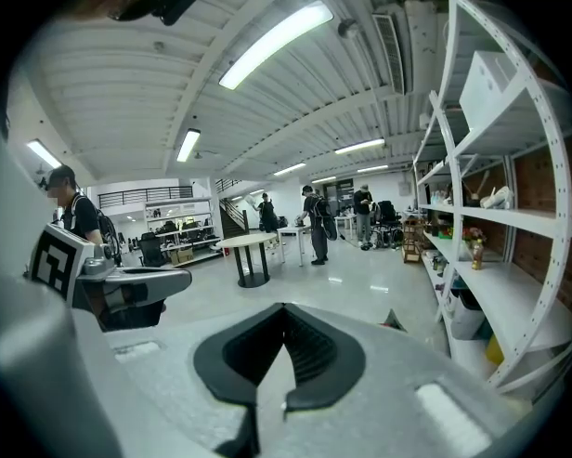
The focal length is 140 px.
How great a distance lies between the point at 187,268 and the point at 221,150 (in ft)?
10.256

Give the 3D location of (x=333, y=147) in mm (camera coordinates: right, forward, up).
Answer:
(1399, 3712, 2409)

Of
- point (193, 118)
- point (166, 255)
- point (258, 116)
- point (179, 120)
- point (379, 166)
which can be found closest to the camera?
point (179, 120)

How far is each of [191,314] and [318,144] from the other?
453.5 centimetres

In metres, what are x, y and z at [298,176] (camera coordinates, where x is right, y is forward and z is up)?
(0.494, 5.361, 2.091)

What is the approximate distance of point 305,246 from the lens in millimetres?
4130

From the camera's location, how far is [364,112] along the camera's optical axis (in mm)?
2127

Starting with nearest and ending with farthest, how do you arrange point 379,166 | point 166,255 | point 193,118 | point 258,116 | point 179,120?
point 179,120
point 193,118
point 258,116
point 166,255
point 379,166

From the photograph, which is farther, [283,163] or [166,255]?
[283,163]

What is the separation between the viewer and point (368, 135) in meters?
2.969

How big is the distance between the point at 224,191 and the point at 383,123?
5.656m

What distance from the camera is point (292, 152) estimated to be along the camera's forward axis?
12.860ft

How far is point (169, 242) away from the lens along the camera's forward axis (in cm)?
316.7

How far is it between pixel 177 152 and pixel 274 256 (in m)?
3.451

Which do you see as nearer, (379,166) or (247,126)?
(247,126)

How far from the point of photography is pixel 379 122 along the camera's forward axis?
235.3cm

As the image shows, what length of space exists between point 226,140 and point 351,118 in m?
2.717

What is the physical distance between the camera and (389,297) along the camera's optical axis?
4.360 feet

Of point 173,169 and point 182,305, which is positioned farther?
point 173,169

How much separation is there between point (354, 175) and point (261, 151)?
4.031 meters

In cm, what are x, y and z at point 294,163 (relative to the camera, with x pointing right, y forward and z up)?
(31.5, 476.6, 235.5)

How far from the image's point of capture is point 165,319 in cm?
124.1

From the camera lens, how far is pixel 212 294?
187.3 cm
